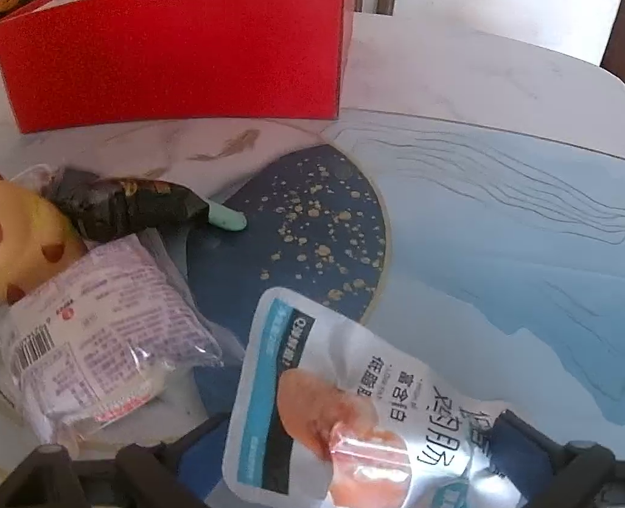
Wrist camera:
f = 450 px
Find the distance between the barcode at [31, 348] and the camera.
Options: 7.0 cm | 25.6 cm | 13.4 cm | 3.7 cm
13.4 cm
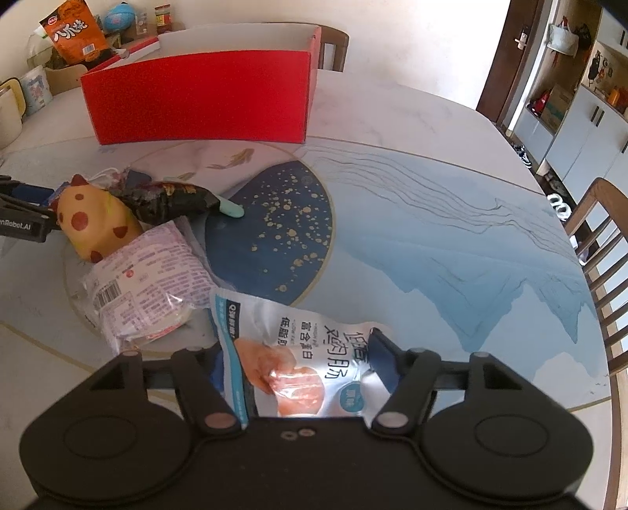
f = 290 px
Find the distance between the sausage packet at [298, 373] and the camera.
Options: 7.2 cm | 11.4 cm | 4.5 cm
11.4 cm
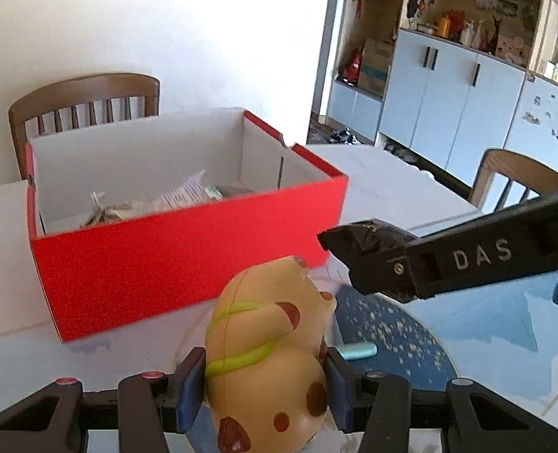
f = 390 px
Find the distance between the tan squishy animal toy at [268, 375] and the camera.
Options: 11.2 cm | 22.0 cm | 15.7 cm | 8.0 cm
11.2 cm
